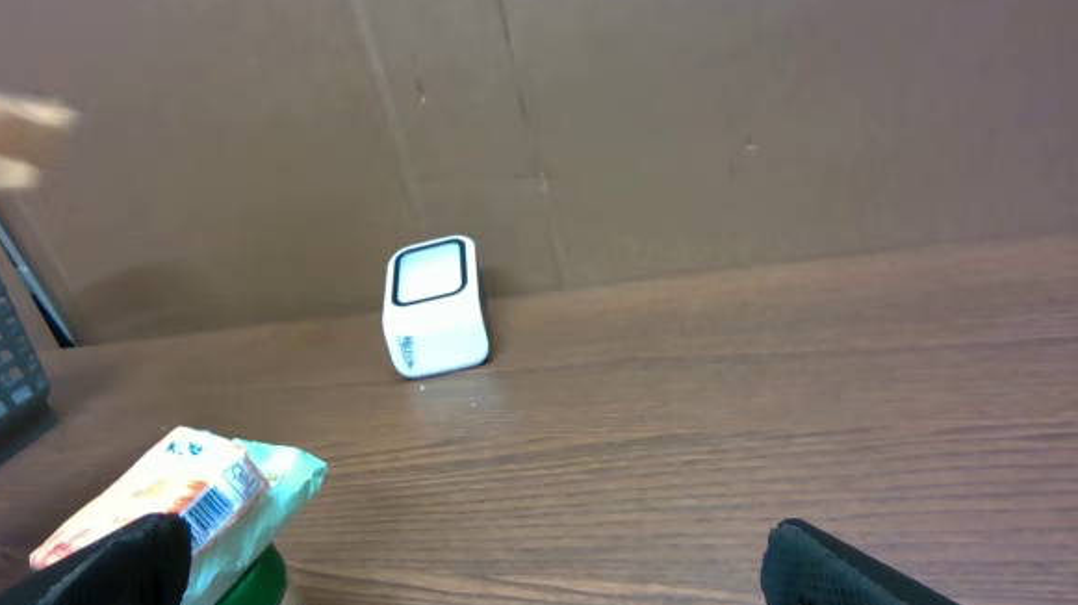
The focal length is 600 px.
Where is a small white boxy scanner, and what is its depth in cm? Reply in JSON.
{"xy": [433, 316], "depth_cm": 53.1}
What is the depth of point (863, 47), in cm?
47.7
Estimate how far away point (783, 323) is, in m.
0.48
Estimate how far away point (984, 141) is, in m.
0.48
